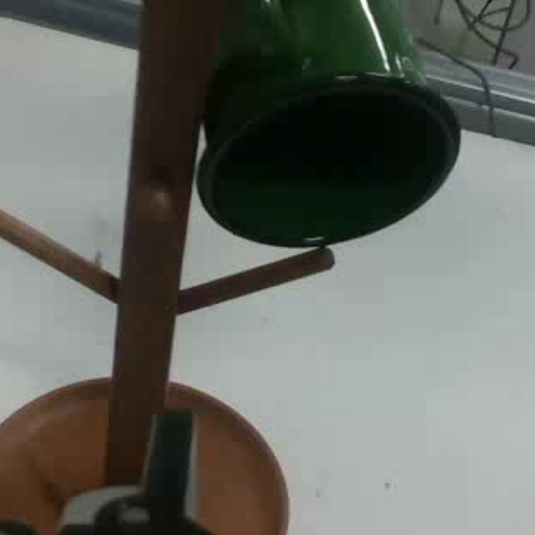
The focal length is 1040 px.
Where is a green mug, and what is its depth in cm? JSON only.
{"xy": [328, 135], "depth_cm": 41.5}
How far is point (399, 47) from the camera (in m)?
0.349
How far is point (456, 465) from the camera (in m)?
0.563
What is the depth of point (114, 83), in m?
0.844
